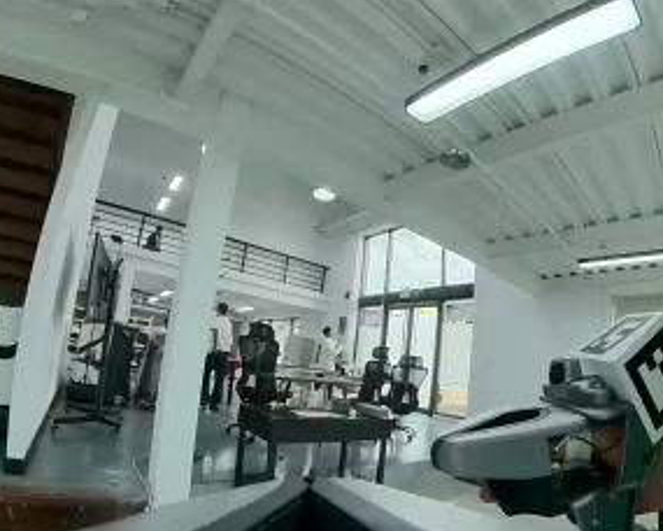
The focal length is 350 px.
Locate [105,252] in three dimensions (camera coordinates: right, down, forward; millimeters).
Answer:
(-1933, -149, 2702)

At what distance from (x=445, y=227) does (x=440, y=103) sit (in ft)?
7.267

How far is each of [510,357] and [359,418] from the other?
167.71 inches

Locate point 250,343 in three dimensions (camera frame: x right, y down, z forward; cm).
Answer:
(-86.0, 81.8, 357.4)

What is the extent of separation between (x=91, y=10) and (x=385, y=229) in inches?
212.89

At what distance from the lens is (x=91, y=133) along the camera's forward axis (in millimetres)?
2050

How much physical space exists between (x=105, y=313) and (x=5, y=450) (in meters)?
1.515

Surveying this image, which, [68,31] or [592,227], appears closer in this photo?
[68,31]

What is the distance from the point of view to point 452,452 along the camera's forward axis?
21.0 centimetres

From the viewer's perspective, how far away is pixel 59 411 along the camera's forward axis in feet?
8.965

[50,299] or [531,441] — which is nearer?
[531,441]

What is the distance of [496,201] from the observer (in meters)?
3.309

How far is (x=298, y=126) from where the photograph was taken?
8.529 feet

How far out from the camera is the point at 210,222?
6.969ft

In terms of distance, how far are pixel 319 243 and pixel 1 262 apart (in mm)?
5164

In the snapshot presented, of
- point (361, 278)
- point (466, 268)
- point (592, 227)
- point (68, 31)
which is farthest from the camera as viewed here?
point (361, 278)

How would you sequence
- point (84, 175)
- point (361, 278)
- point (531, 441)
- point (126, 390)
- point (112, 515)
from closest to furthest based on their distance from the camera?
point (531, 441) < point (112, 515) < point (84, 175) < point (126, 390) < point (361, 278)

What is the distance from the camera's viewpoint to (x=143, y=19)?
65.46 inches

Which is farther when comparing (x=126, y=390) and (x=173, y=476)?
(x=126, y=390)

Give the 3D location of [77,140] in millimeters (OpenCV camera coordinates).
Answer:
(-1565, -825, 1871)

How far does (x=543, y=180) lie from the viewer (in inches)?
110.18

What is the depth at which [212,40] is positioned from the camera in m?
1.654

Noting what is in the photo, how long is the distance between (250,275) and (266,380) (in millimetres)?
2885
